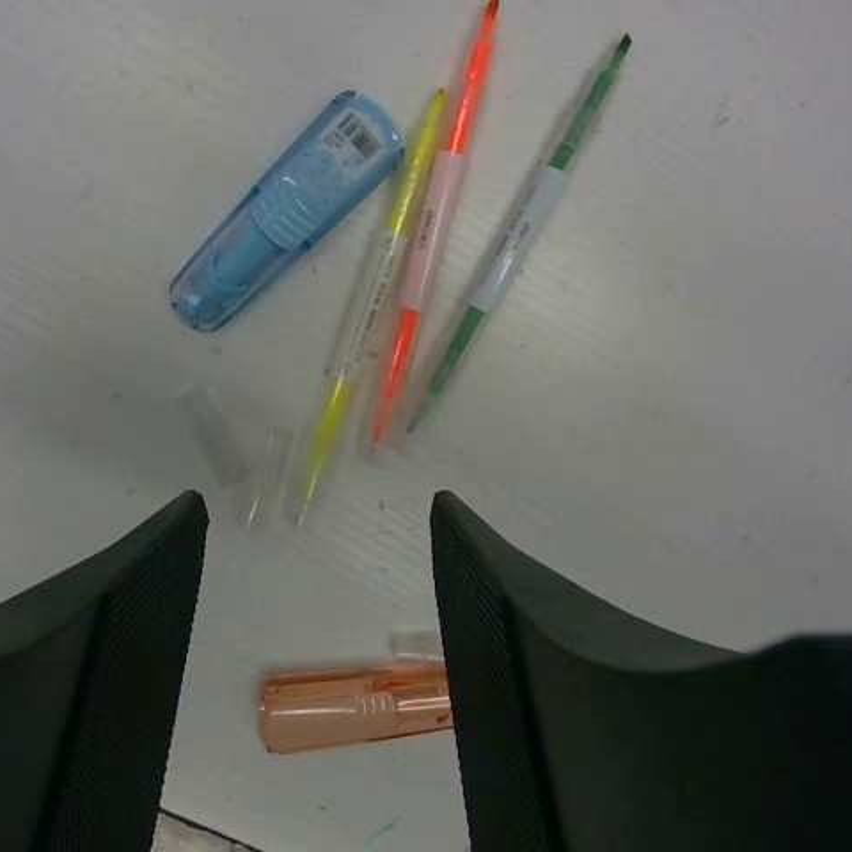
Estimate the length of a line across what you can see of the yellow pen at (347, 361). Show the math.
True size ≈ 14.3 cm
Edge pixels: (292, 517), (445, 91)
Size in pixels = √((445 - 292)² + (517 - 91)²) = 453 px
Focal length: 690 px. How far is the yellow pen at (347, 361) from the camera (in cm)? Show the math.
Depth = focal length · true size / size in pixels = 690 · 14.3 / 453 = 21.8 cm
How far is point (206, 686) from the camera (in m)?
0.25
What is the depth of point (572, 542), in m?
0.24
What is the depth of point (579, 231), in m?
0.22
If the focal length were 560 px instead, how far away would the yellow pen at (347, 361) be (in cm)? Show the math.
Depth = focal length · true size / size in pixels = 560 · 14.3 / 453 = 17.7 cm
